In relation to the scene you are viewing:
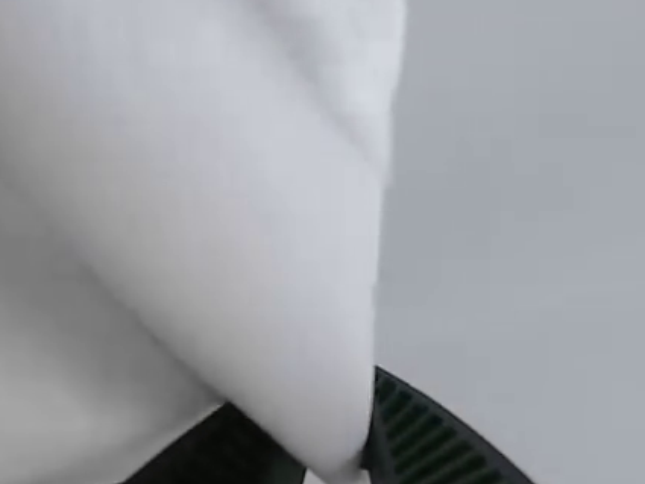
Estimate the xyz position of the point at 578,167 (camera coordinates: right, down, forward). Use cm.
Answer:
(14.8, -4.3, 38.5)

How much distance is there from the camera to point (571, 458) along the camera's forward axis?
1.419 ft

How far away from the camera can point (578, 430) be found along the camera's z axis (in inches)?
16.86

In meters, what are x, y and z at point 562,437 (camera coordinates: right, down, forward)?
(0.154, 0.126, 0.430)

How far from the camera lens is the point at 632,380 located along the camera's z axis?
1.383 ft

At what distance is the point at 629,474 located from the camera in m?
0.43

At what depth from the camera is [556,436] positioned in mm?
431

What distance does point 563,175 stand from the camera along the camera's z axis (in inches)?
15.21

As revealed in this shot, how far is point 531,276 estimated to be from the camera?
0.41 metres

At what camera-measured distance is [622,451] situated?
1.407 feet

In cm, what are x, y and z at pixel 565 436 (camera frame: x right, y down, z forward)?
(15.6, 12.5, 43.0)

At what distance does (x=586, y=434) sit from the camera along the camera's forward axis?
42.8 centimetres
